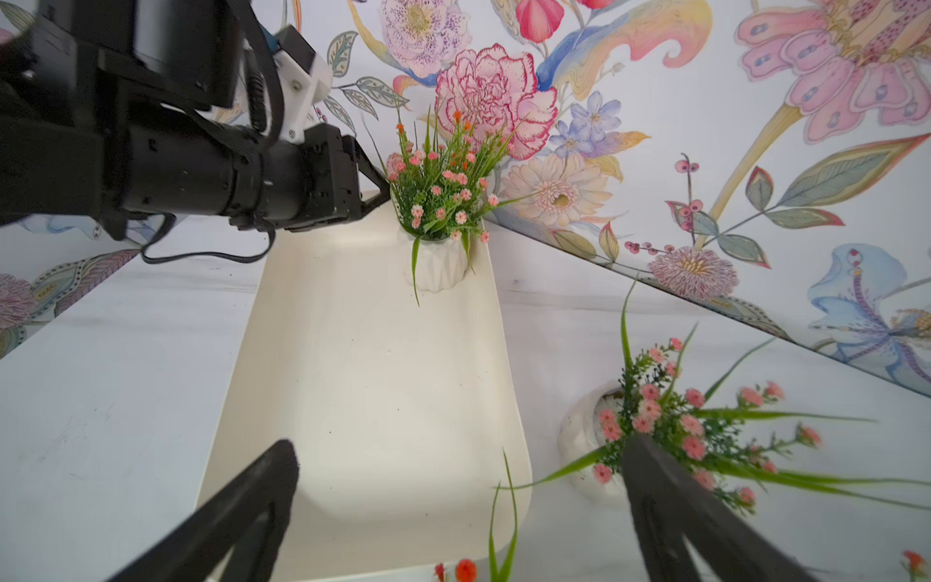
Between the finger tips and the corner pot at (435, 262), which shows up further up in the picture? In the picture, the corner pot at (435, 262) appears further up.
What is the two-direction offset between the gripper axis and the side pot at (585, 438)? The in-plane displacement from the gripper axis to the side pot at (585, 438) amounts to 4.2 inches to the right and 5.7 inches down.
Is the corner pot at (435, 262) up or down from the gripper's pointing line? For pointing at the corner pot at (435, 262), the required vertical shift in the gripper frame is down.
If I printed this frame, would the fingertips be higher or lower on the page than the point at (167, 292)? The fingertips are lower in the frame.
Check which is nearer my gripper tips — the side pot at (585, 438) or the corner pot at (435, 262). The fingertips lie closer to one of the side pot at (585, 438) and the corner pot at (435, 262): the side pot.
